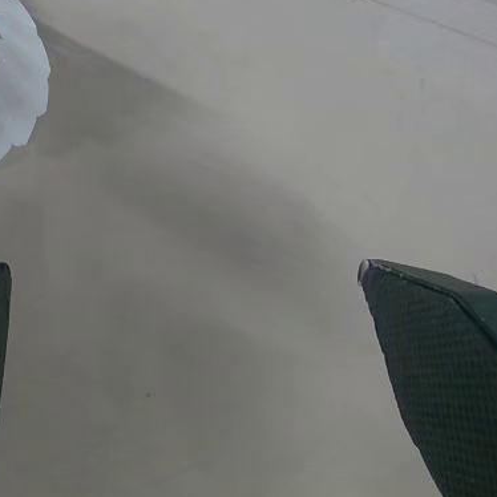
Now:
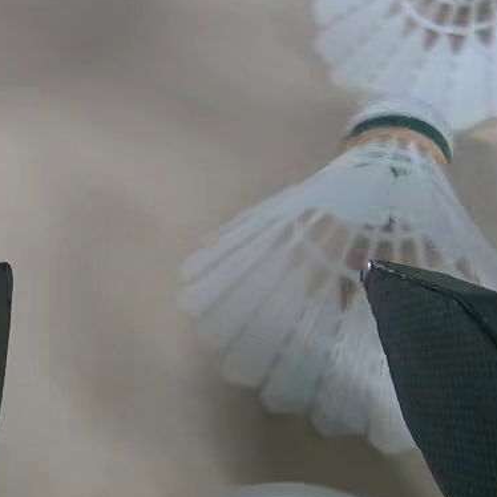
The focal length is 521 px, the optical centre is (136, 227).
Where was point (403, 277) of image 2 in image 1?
on the gripper
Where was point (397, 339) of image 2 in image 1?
on the gripper
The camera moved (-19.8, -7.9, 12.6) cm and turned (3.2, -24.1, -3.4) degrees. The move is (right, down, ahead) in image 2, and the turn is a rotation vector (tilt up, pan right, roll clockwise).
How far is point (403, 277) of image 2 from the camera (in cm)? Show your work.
In image 1: it moves with the camera, so can't triangulate
Estimated depth ≈ 8.8 cm
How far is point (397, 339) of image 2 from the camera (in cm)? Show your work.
In image 1: it moves with the camera, so can't triangulate
Estimated depth ≈ 8.9 cm
